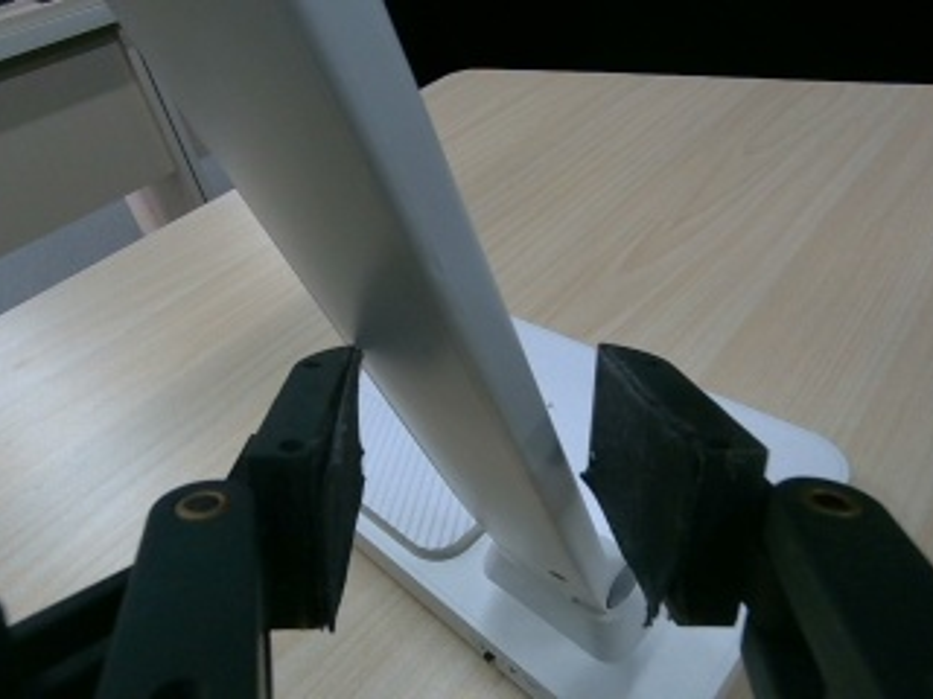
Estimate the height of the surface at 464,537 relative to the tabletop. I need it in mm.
22
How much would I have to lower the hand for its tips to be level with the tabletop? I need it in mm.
110
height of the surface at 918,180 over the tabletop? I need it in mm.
0
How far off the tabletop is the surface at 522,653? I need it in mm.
18
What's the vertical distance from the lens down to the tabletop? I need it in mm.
187
